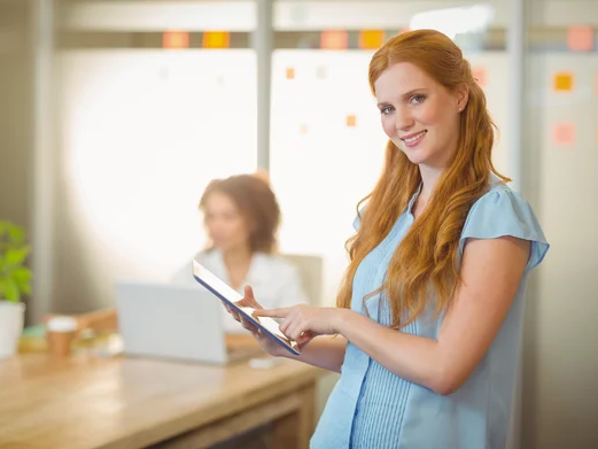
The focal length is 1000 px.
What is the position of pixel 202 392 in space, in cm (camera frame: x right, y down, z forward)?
(-25, 43, 259)

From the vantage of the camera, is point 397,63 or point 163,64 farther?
point 163,64

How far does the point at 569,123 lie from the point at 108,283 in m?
2.32

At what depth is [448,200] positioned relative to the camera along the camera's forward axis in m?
1.55

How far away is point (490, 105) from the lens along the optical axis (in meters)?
4.23

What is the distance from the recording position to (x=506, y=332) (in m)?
1.56

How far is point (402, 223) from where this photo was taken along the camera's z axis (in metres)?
1.68

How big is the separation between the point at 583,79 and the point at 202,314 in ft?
6.70

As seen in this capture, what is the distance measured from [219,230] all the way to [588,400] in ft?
5.74

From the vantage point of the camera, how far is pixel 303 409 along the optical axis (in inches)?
118

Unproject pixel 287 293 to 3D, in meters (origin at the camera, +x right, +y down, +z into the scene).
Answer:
(-0.04, 0.24, 3.50)

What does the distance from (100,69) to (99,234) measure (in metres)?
0.81

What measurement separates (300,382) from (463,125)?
1491 millimetres

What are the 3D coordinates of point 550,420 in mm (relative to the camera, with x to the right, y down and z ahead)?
(1047, 818, 4193)

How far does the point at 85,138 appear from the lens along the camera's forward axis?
497 centimetres

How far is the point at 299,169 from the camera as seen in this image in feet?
14.9

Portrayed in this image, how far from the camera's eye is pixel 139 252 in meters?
4.85

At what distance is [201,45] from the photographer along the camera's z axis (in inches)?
184

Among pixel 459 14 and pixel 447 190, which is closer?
pixel 447 190

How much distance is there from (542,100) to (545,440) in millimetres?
1408

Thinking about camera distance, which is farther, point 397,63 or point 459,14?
point 459,14
